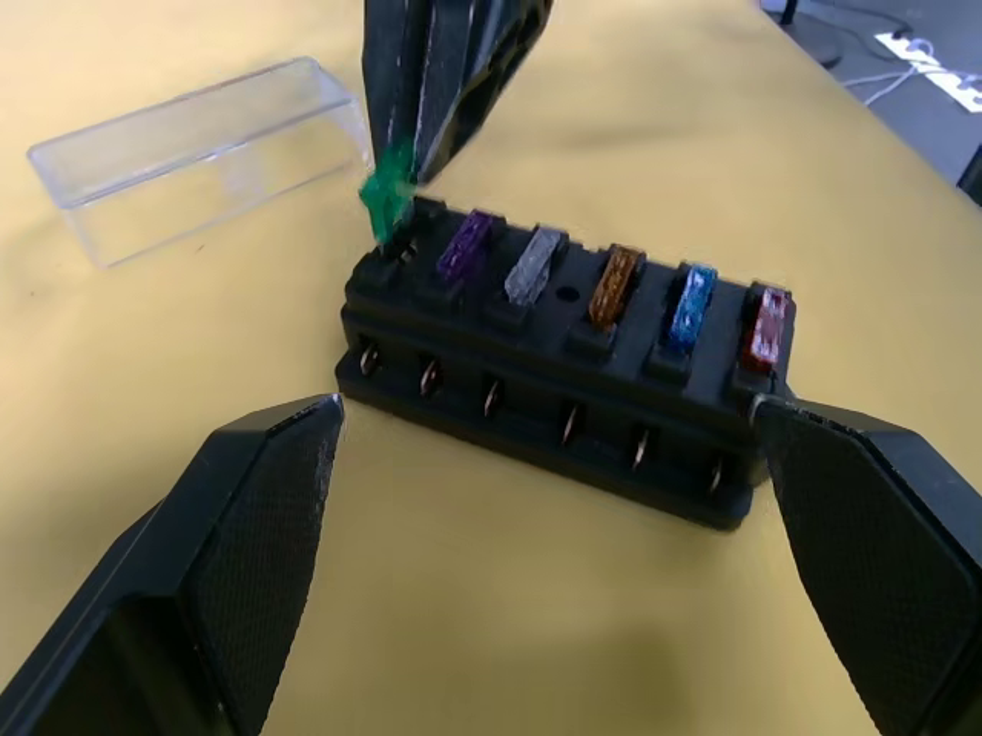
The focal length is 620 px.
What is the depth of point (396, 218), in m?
0.131
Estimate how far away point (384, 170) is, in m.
0.119
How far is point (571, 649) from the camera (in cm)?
11.3
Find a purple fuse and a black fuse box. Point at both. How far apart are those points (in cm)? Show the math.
Purple fuse: pixel (462, 259), depth ≈ 13.2 cm
Black fuse box: pixel (602, 407), depth ≈ 12.3 cm
Gap across the image ≈ 4.2 cm
Depth gap = 13.2 - 12.3 = 0.9 cm
Distance = √(gap across the image² + depth gap²) = √(4.2² + 0.9²) = 4.3 cm
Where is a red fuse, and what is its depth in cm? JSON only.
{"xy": [761, 348], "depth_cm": 11.8}
